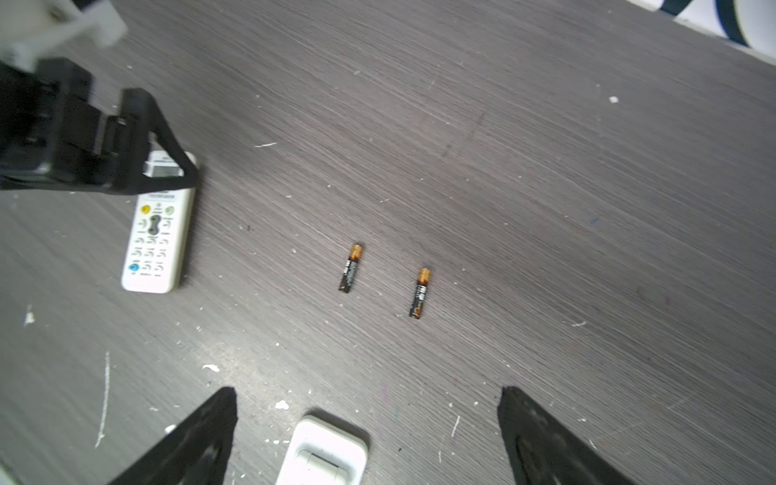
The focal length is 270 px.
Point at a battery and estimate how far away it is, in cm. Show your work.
Pixel: (424, 275)
Endpoints: (414, 317), (426, 268)
Span in pixels = √((426 - 414)² + (317 - 268)²) = 50 px
True span ≈ 4.3 cm
Distance from the camera = focal length · true span / span in pixels = 270 · 4.3 / 50 = 23.2 cm
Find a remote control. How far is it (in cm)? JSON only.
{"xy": [163, 211], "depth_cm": 26.5}
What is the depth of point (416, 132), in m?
0.28
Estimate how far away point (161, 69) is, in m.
0.32
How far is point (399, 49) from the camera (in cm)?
30.0
